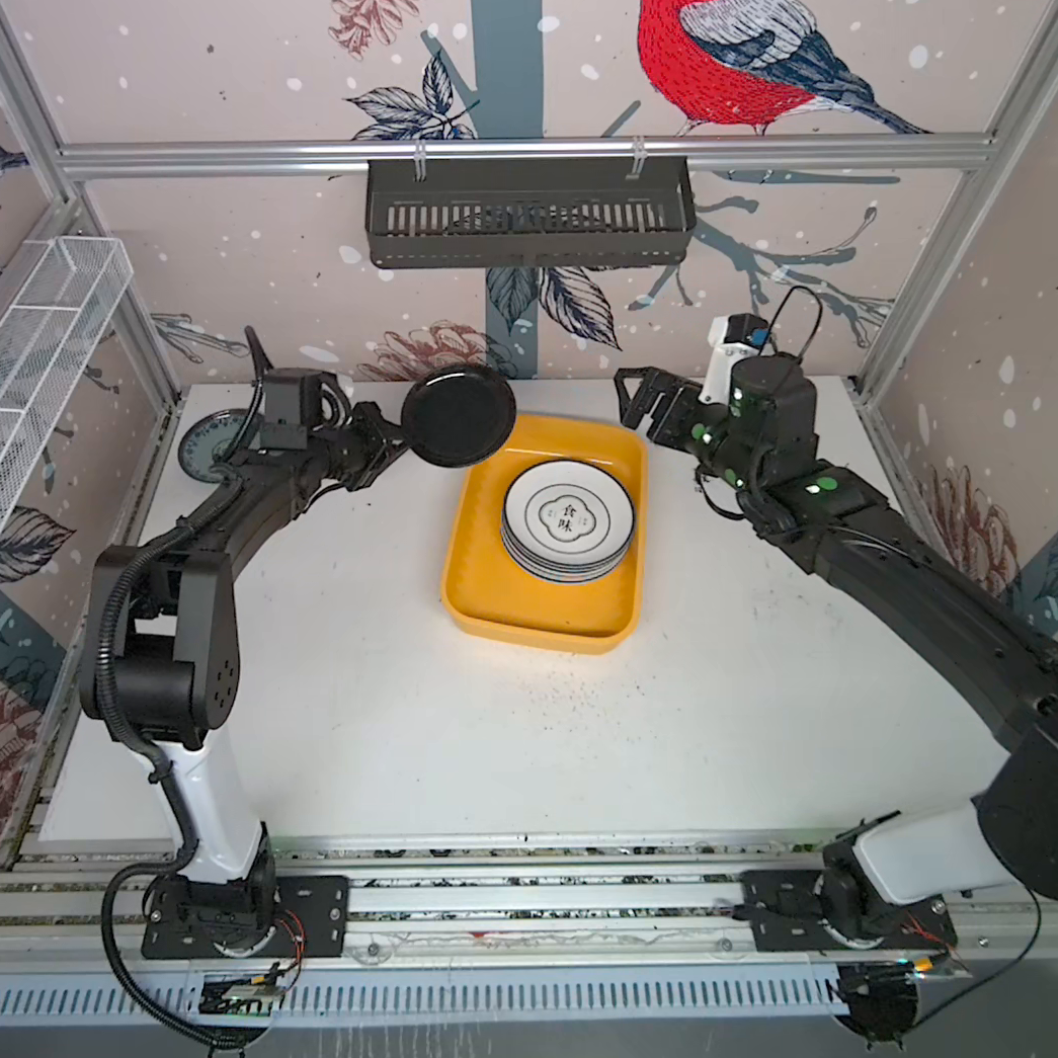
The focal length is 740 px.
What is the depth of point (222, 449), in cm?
114.6
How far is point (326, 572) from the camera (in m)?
1.014
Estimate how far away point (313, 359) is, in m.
1.226
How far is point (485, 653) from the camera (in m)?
0.926
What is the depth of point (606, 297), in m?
1.150
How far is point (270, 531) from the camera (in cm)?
67.2
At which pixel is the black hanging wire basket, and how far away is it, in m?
(636, 210), 0.953 m
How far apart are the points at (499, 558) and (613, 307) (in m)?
0.445
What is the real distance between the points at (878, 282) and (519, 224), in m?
0.558
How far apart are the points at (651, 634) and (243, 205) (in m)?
0.799
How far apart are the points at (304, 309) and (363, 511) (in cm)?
34.0
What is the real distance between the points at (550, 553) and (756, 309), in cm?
53.3
